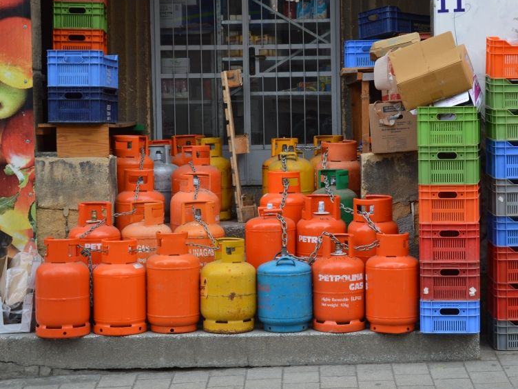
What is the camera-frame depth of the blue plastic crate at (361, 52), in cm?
872.7
